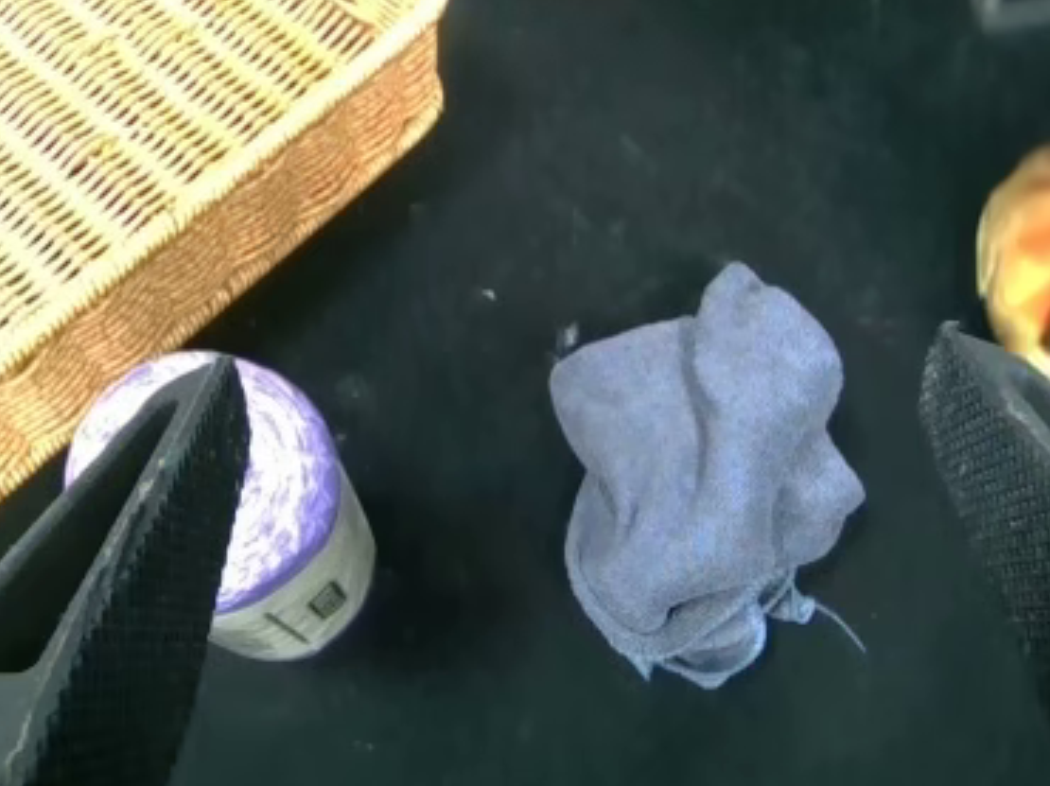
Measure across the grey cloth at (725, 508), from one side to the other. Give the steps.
Physical size ≈ 11.3 cm
Opposite edges: (628, 332), (787, 620)
Size in the image = sqrt((787 - 628)^2 + (620 - 332)^2) = 329 px
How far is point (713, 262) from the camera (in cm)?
36.4
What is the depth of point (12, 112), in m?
0.357
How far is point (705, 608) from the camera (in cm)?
28.5
